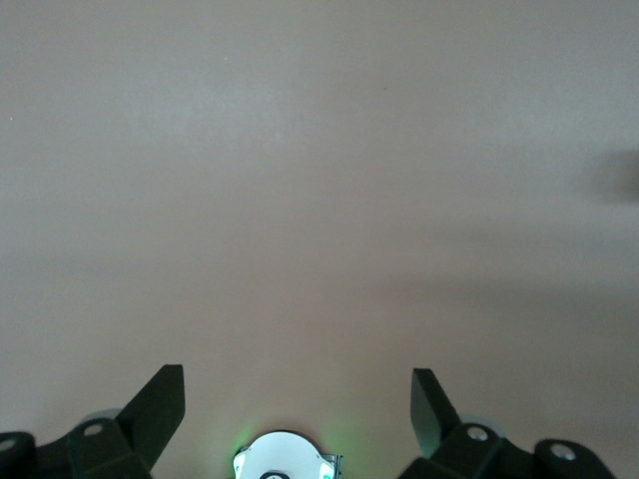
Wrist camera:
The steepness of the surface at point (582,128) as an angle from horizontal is 0°.
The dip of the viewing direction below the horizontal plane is 77°.
